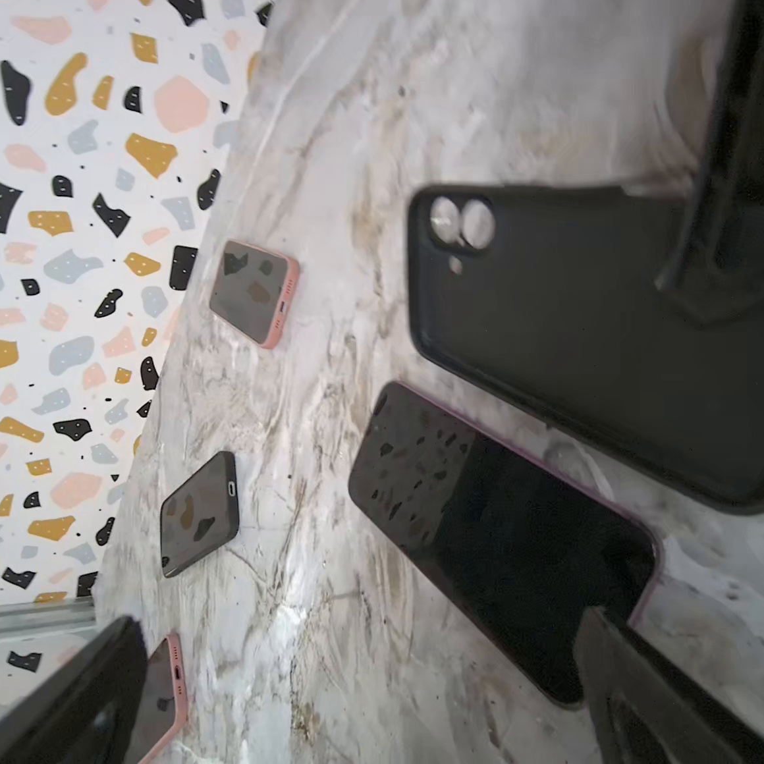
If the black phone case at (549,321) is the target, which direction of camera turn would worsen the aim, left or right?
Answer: Left.
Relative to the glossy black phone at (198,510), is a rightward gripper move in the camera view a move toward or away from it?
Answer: Away from.
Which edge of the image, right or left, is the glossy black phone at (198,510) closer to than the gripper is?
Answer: Left.
